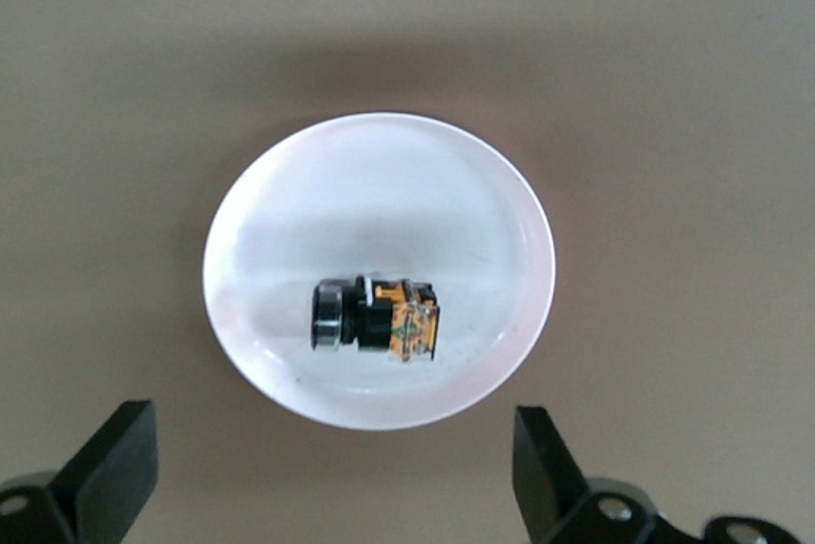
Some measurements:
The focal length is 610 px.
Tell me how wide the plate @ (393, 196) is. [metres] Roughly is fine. 0.18 m.
